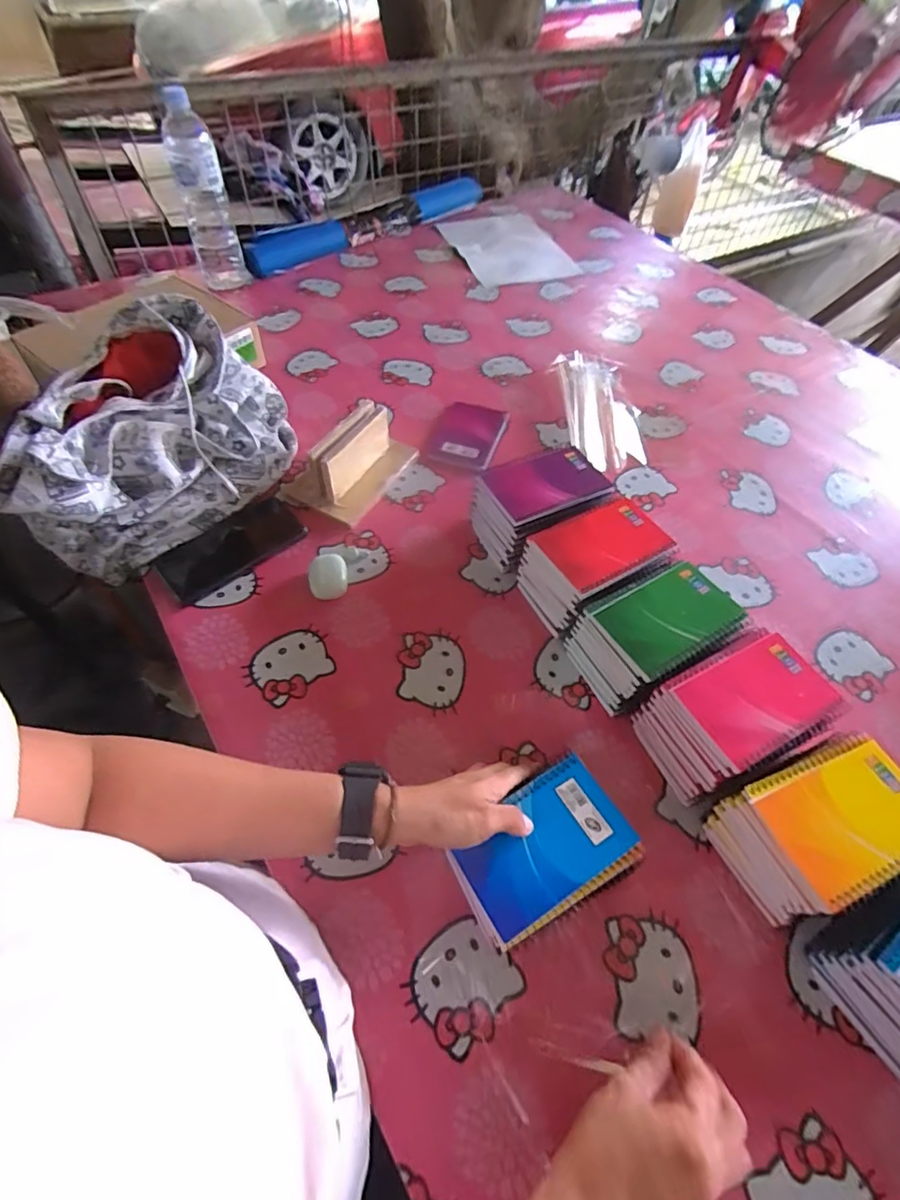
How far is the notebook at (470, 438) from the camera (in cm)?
77.7
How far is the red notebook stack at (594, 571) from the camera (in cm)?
59.5
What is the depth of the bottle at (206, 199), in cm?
92.3
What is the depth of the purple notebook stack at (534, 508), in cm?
64.1
